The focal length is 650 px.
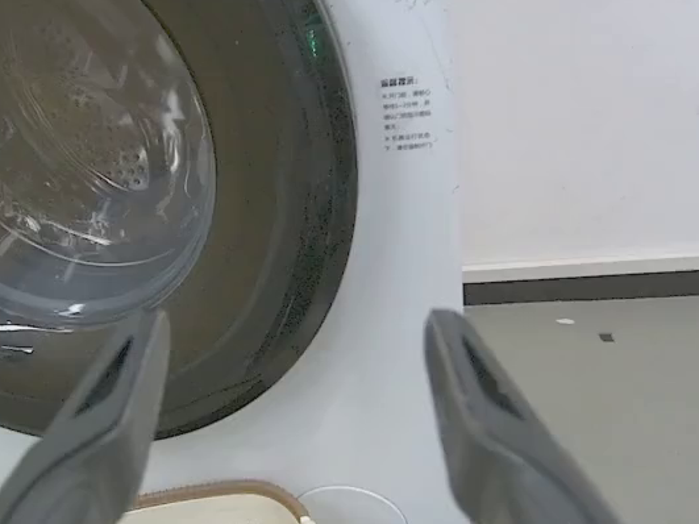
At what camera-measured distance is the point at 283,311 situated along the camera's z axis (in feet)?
1.45

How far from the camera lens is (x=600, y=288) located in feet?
3.29

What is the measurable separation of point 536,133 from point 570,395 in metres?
0.35

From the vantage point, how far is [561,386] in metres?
0.87

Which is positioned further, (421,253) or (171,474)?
(171,474)

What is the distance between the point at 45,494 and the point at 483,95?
883mm

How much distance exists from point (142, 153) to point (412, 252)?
22.1 cm

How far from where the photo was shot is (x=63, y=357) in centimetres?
50.4

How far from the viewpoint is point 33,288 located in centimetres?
53.2

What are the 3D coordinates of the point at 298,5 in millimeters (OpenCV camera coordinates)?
(-28, -136, 347)

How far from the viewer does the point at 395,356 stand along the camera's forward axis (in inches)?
19.45

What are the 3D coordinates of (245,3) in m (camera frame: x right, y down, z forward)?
(-0.057, -0.142, 0.355)

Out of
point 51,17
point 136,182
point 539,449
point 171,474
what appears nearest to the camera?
point 539,449

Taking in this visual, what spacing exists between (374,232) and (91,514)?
38.0 centimetres

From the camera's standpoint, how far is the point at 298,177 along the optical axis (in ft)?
1.31

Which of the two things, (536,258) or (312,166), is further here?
(536,258)

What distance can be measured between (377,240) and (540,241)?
0.59 m

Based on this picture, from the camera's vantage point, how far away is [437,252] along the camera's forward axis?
44.9cm

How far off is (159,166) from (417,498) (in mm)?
358

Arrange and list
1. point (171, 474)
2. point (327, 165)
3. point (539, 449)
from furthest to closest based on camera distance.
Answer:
point (171, 474) → point (327, 165) → point (539, 449)

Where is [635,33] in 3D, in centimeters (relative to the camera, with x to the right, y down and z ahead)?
(35.2, -28.2, 84.1)

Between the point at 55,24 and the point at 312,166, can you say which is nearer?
the point at 312,166

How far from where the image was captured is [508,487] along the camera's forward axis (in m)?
0.08
